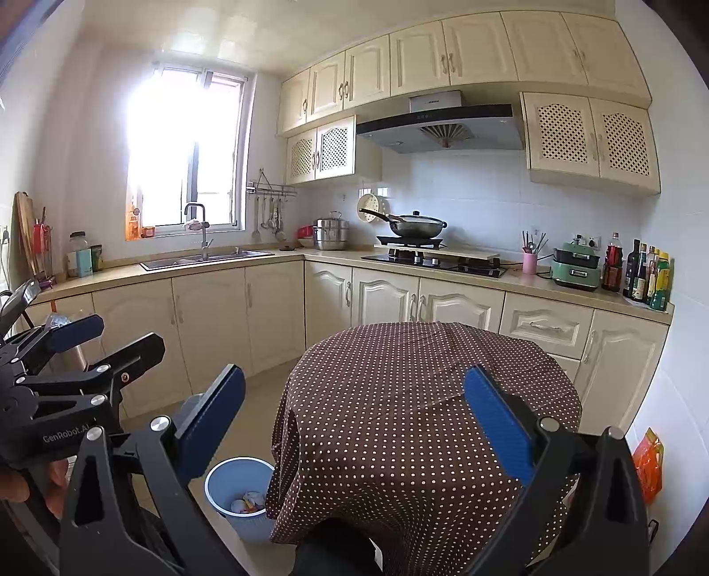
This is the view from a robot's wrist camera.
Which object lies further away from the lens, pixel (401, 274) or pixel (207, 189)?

pixel (207, 189)

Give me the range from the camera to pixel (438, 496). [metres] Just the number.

0.24

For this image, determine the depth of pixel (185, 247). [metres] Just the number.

1.59

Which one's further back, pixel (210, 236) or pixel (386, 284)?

pixel (210, 236)

